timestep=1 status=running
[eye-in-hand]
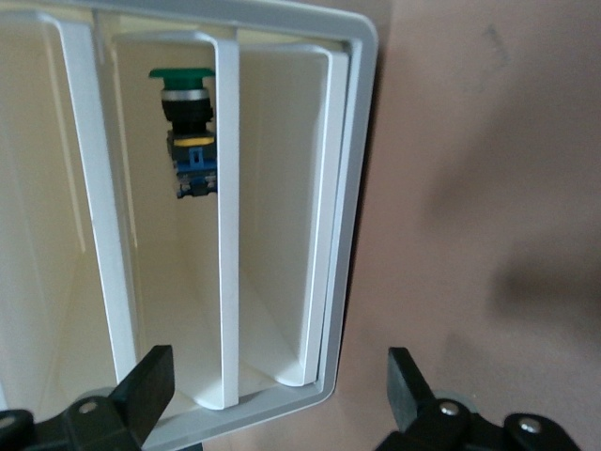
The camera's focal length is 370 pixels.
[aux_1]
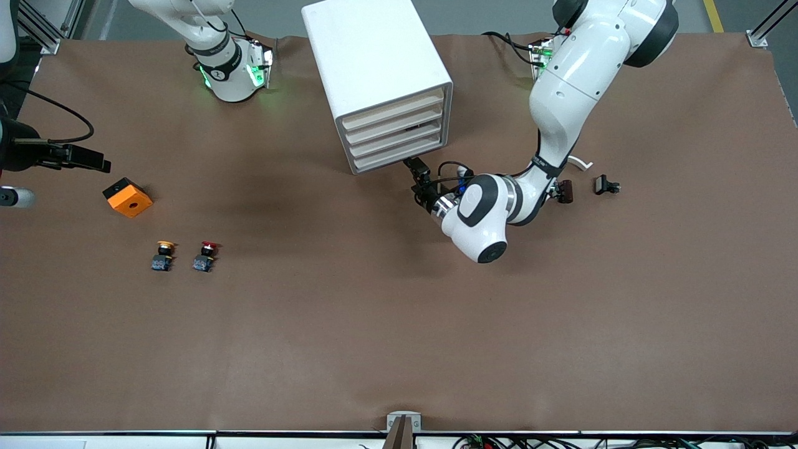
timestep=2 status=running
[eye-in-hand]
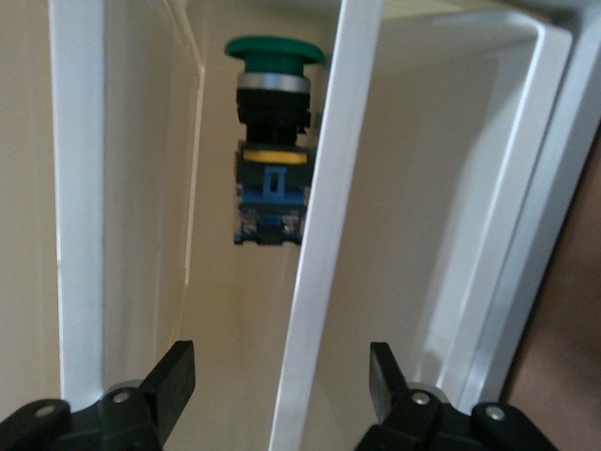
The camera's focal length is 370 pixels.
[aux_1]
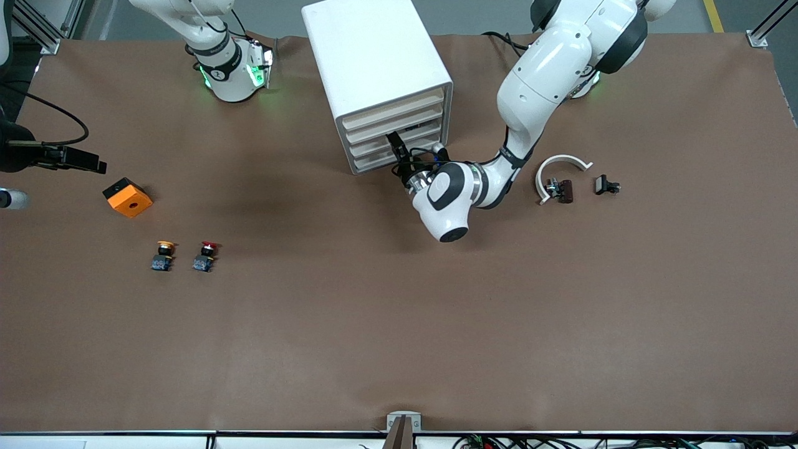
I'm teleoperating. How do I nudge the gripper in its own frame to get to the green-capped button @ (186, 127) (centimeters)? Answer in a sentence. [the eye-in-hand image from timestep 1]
The fingertips need to go 6.1cm left, 11.9cm up and 6.8cm forward.
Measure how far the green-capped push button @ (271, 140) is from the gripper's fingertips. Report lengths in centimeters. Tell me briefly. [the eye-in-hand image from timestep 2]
10.0cm, roughly.
